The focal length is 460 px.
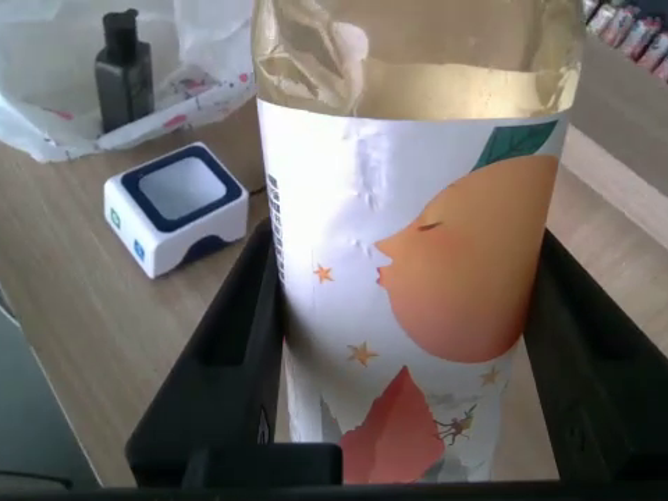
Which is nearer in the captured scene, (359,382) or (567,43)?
(567,43)

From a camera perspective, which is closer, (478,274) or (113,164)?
(478,274)

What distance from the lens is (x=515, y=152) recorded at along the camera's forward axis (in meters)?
0.072

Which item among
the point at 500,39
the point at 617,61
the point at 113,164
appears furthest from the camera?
the point at 113,164

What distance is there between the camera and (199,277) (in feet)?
1.533

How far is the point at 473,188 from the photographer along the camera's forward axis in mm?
74

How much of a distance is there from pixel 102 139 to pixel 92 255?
0.385ft

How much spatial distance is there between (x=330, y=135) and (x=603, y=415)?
6.1 centimetres

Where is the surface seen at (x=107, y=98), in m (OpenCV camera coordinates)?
(-0.245, -0.166, 0.507)

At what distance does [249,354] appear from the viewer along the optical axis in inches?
3.22

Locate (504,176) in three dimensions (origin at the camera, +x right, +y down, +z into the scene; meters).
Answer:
(0.028, -0.012, 0.073)

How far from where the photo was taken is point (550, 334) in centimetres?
9.0

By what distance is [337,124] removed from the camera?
7.0cm

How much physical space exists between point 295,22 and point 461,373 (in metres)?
0.074

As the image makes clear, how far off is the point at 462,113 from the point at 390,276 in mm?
30

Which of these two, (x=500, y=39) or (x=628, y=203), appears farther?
(x=628, y=203)

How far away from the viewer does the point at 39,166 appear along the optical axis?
497mm

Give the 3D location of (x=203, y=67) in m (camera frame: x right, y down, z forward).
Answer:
(-0.172, -0.245, 0.616)

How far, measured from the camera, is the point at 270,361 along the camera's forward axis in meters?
0.092

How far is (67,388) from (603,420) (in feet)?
1.324

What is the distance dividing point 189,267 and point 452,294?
42.2 centimetres

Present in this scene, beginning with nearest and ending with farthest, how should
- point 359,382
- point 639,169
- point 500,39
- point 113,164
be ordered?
point 500,39 → point 359,382 → point 639,169 → point 113,164

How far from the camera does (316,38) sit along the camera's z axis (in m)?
0.071
